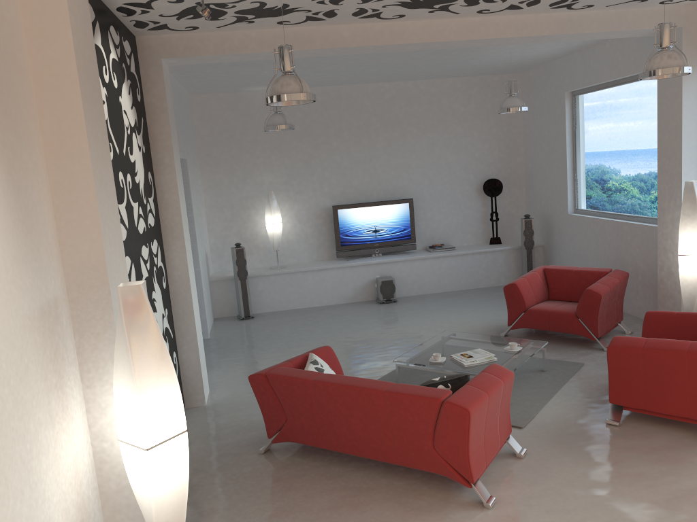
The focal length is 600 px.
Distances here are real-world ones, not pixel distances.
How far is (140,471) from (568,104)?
8.14 meters

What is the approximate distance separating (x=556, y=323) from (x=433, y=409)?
138 inches

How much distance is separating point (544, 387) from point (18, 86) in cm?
490

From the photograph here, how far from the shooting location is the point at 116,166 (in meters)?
4.17

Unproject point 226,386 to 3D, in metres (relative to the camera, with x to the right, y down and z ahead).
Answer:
(-1.30, 1.34, 6.43)

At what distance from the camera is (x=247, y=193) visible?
32.5 feet

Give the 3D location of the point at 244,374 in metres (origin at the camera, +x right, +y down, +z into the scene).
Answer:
(-1.16, 1.27, 6.75)

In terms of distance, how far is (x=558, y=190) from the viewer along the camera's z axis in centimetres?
939

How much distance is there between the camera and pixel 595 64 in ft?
26.3

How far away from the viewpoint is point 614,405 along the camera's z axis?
16.0 ft

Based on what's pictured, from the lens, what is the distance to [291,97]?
429 cm

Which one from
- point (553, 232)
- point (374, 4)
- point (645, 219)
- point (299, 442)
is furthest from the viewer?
point (553, 232)

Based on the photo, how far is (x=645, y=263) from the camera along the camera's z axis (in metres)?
7.39

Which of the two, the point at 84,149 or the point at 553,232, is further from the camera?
the point at 553,232

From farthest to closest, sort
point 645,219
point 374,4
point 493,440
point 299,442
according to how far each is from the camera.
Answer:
point 645,219, point 374,4, point 299,442, point 493,440

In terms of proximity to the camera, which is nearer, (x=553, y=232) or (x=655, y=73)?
(x=655, y=73)

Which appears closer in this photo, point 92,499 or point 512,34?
point 92,499

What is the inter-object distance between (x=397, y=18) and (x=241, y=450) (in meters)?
4.03

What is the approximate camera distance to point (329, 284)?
9.72 metres

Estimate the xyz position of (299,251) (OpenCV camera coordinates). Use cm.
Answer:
(-82, -15, 1018)

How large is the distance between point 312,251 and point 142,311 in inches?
297

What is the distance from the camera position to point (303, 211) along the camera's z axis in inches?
397

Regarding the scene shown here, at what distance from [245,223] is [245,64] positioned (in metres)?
3.28
